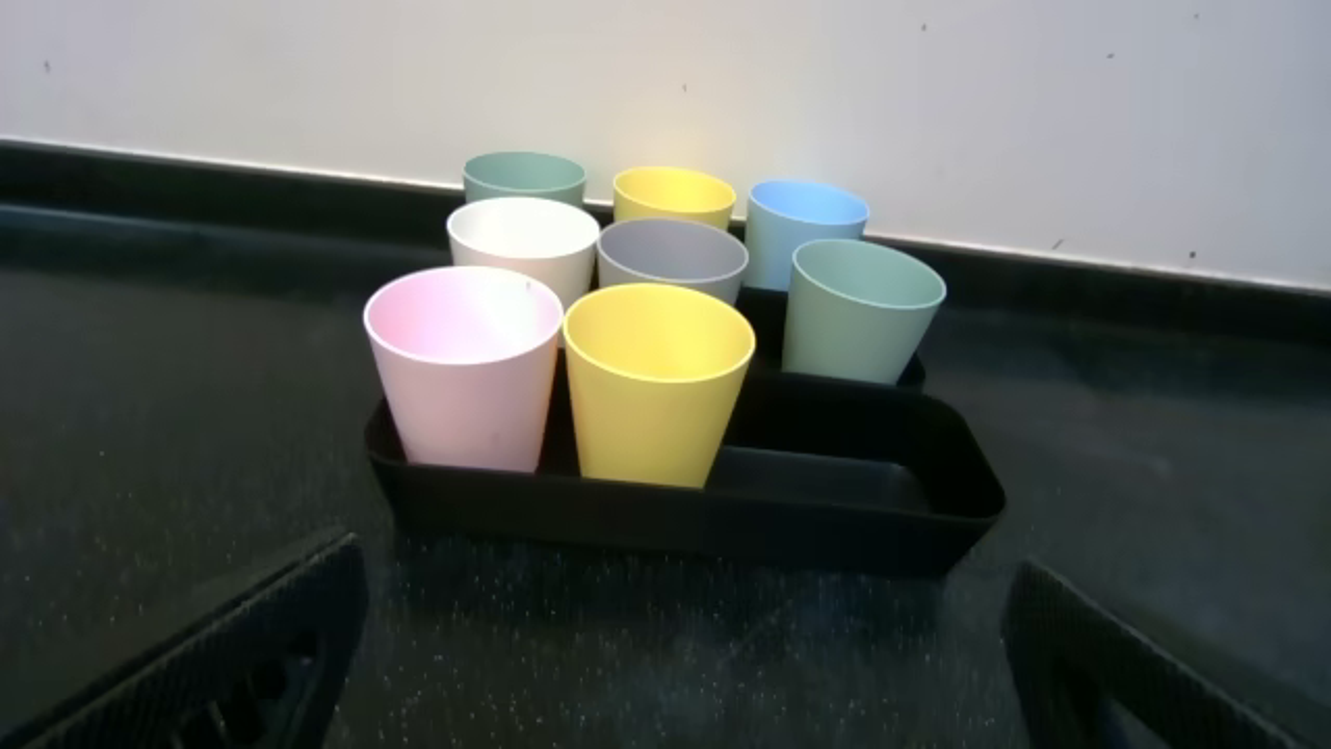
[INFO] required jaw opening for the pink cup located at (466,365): 6.3 cm
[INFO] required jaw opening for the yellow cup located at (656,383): 6.4 cm
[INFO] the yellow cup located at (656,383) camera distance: 23.7 cm
